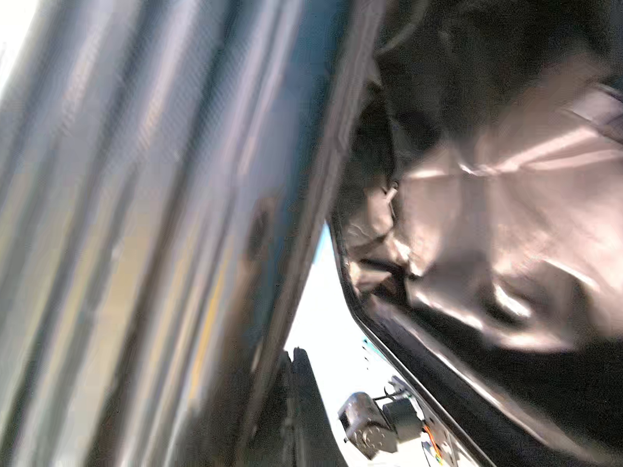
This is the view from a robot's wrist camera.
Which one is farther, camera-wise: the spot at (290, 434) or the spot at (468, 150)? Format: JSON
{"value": "spot at (468, 150)"}
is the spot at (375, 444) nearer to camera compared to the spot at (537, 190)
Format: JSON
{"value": false}
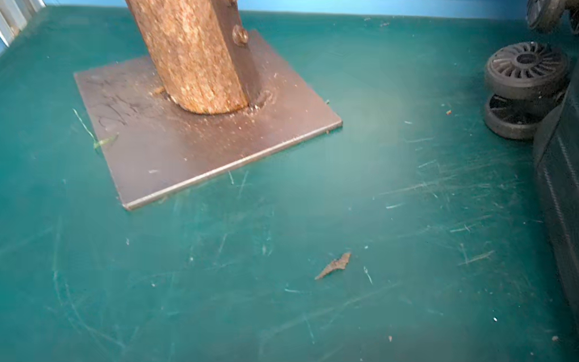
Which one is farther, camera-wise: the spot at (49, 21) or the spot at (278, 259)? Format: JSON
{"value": "spot at (49, 21)"}
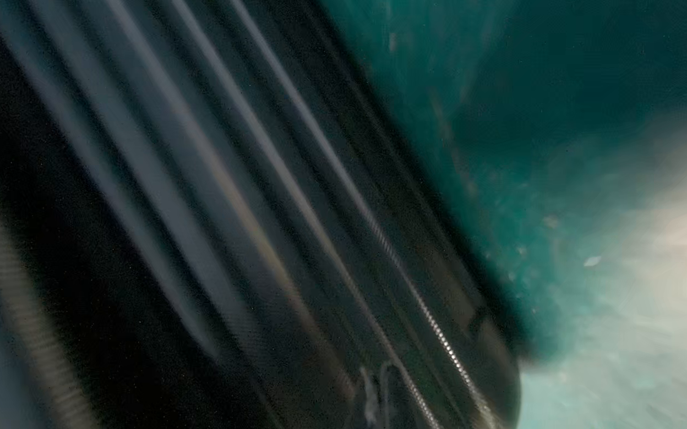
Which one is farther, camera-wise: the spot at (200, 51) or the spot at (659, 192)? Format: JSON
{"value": "spot at (200, 51)"}
